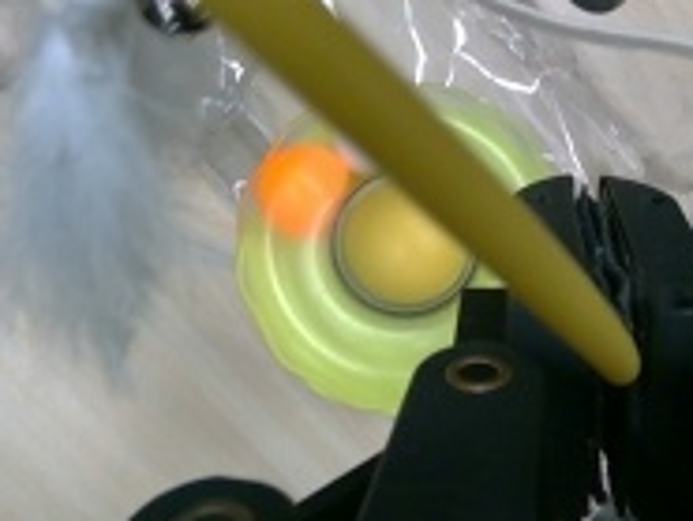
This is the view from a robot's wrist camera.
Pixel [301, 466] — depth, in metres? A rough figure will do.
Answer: Looks like 0.47 m.
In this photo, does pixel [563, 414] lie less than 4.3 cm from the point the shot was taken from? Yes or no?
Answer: no
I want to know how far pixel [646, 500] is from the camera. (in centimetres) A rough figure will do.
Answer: The depth is 8 cm.
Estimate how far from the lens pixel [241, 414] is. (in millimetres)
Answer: Estimated at 465 mm.
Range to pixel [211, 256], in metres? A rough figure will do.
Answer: It's roughly 0.46 m from the lens.
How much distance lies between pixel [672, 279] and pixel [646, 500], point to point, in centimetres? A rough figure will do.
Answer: approx 2 cm
